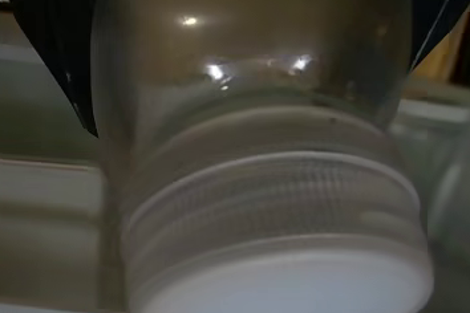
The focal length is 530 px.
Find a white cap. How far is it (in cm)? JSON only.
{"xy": [274, 242], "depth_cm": 5.7}
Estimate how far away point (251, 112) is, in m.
0.062
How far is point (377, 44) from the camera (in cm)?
6.9
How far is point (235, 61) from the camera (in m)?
0.064
